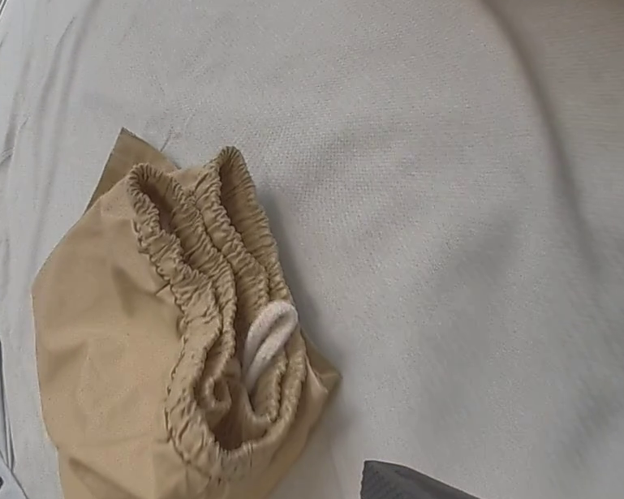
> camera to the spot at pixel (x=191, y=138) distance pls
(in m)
0.272m
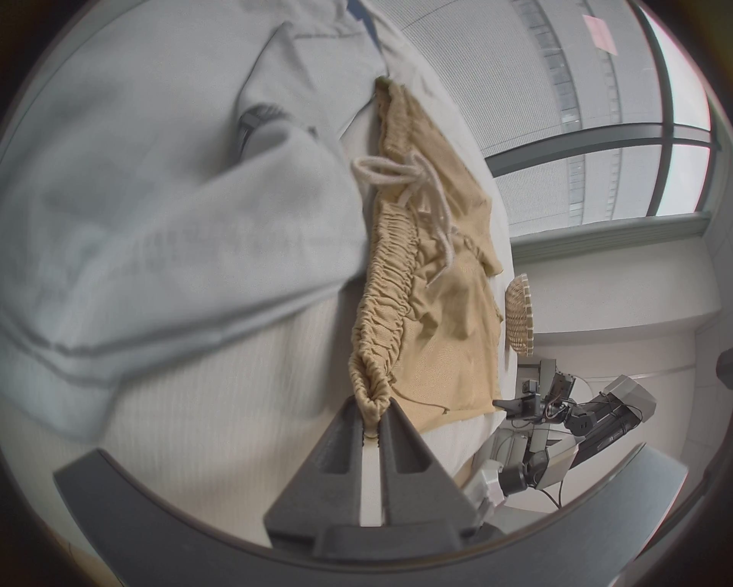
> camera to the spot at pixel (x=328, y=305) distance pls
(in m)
0.100m
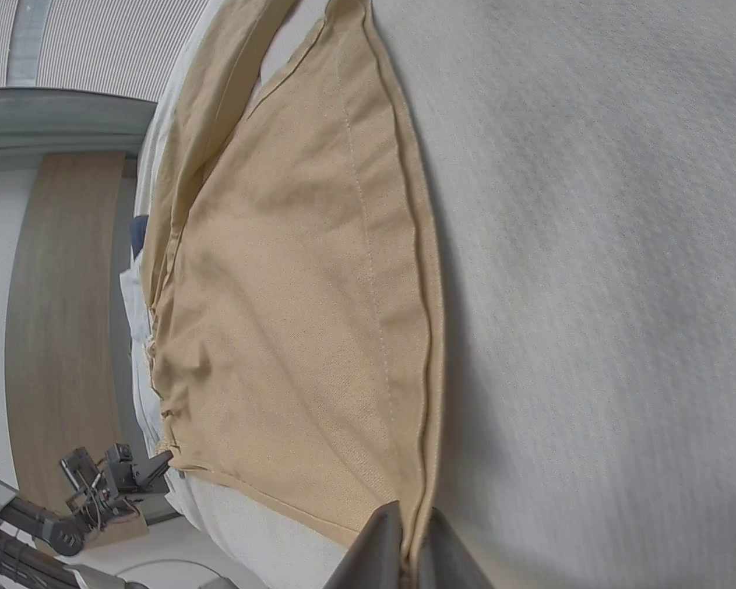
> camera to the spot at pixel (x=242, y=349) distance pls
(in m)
0.182m
